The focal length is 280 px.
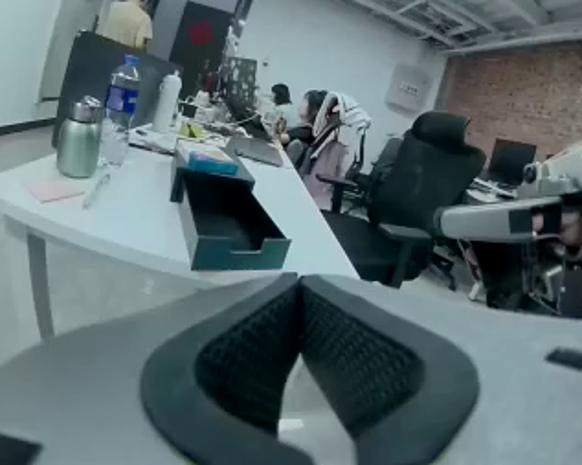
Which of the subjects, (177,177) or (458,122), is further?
(458,122)

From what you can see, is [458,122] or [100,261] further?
[458,122]

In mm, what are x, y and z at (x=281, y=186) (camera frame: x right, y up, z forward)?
(-27, 129, 785)

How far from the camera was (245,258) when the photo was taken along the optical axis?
0.377 m

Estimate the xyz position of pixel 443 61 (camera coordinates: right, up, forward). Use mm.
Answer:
(2451, 2555, 3417)

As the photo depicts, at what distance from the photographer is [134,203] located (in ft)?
1.432

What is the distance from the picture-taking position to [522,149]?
77.38 inches

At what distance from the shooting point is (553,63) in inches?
73.35

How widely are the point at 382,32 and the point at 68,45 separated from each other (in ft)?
13.623

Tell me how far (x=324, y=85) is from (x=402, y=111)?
1.323m

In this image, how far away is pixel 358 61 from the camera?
333.2 centimetres

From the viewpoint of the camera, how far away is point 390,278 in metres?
1.103

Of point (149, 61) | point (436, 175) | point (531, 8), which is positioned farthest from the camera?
point (531, 8)

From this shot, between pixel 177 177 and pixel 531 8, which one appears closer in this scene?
pixel 177 177

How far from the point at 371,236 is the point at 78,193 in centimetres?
117.1

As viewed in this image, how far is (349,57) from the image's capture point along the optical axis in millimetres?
3298

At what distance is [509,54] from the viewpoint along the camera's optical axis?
94.12 inches

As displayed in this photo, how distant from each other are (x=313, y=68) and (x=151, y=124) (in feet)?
10.313

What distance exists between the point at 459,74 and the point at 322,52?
2144mm

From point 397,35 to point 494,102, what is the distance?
1.736 meters

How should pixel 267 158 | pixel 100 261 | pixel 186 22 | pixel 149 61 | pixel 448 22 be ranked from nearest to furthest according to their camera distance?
1. pixel 100 261
2. pixel 149 61
3. pixel 267 158
4. pixel 448 22
5. pixel 186 22

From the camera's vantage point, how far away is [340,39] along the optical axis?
10.384 feet

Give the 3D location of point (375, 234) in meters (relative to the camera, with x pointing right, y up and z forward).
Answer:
(0.407, -0.019, 1.340)
